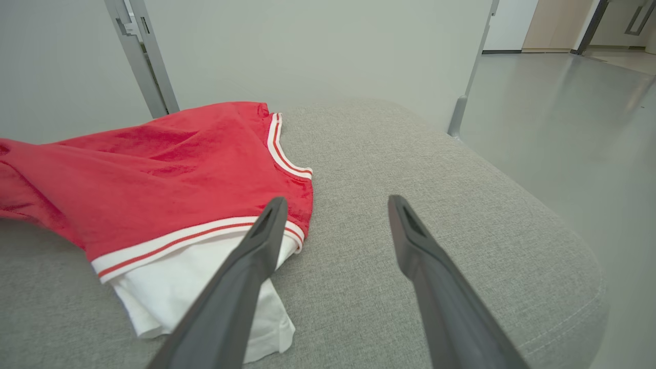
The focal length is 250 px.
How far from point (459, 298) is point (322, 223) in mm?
174

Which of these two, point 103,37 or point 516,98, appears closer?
point 103,37

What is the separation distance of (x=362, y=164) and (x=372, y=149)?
4.2 cm

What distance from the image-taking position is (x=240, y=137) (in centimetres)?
29.2

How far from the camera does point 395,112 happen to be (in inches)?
18.10

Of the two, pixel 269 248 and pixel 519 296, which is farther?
pixel 519 296

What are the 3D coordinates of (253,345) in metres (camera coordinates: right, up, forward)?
(-0.046, -0.102, 0.156)

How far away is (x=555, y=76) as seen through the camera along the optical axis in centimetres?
297.7

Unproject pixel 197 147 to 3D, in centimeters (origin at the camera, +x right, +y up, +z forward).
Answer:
(-14.3, 3.9, 27.7)

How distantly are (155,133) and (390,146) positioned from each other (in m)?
0.288

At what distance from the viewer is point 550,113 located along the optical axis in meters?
2.194

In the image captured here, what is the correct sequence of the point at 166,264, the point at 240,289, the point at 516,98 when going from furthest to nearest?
the point at 516,98 > the point at 166,264 > the point at 240,289

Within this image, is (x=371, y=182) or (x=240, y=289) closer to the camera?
(x=240, y=289)

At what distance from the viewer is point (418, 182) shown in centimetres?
28.9

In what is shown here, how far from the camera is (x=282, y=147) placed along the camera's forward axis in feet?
1.087

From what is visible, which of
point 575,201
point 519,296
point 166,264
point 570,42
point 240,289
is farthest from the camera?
point 570,42

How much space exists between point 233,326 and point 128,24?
0.784 metres

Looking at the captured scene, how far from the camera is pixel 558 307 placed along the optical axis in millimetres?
192

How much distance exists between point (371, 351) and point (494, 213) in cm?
18.8

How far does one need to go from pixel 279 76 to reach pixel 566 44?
190.57 inches

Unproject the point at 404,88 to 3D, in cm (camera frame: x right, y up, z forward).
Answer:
(26.0, 32.0, 85.1)

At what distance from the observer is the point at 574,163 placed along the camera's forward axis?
159.7 cm

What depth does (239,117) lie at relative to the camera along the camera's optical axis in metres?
0.317
